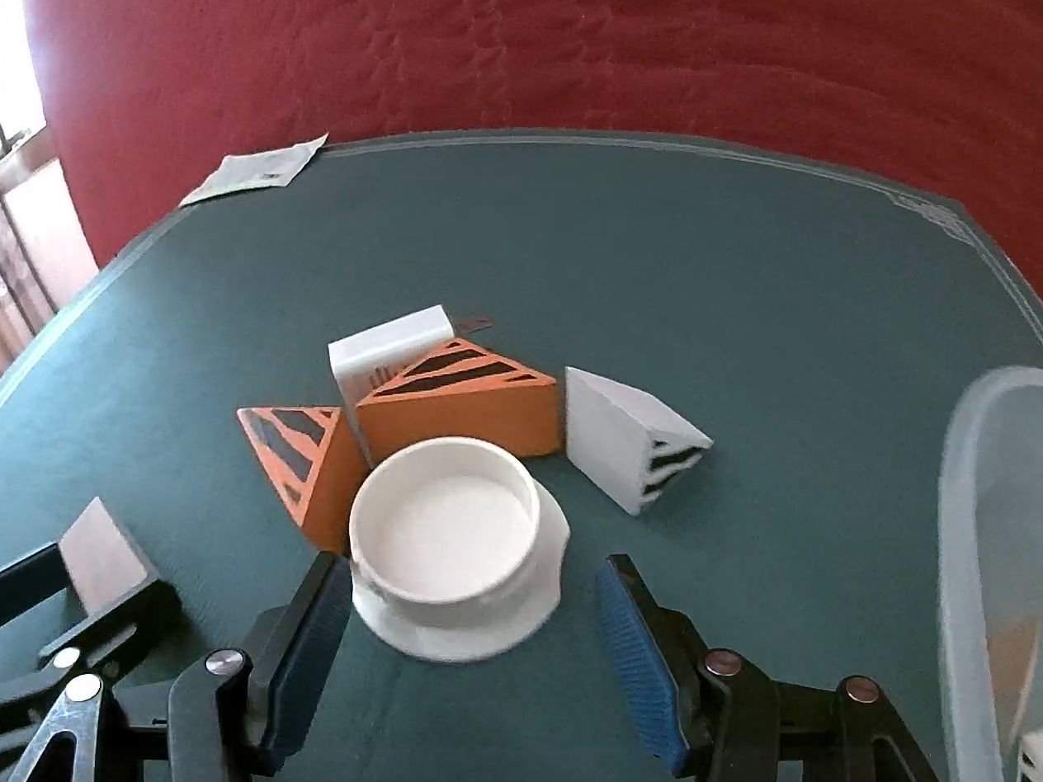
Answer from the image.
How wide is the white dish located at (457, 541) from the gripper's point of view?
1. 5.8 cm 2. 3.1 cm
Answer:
1
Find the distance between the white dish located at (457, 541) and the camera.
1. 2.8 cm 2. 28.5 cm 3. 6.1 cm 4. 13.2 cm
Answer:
4
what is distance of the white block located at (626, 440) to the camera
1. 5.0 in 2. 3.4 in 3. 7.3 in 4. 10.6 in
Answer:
1
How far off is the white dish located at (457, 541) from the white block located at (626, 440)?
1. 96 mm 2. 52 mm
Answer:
2
